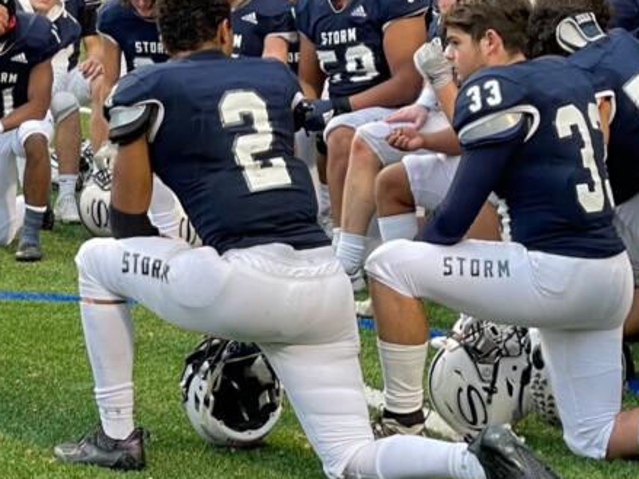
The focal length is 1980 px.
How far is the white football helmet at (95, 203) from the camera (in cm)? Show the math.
Opposite edges: (97, 171), (92, 235)
Physical span: about 30.4 cm
Span in pixels = sqrt((97 - 92)^2 + (235 - 171)^2) = 64 px
Distance from the camera = focal length * physical span / span in pixels = 1980 * 30.4 / 64 = 940.5 cm
